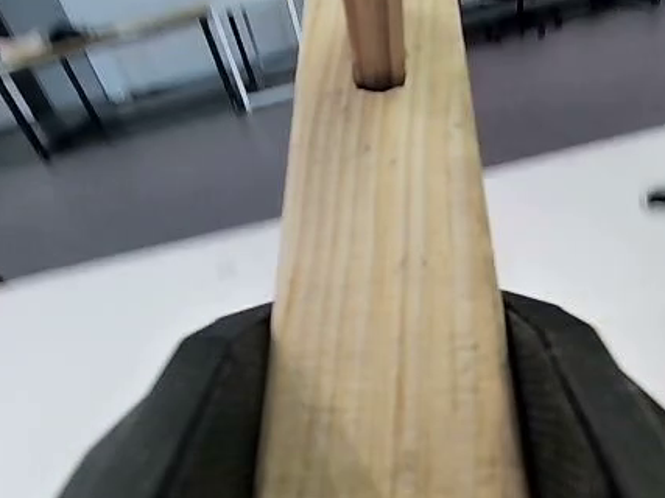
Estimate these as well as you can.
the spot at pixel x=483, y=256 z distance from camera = 8.6 centimetres
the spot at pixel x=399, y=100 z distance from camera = 10.6 centimetres
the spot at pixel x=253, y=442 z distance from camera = 7.2 centimetres
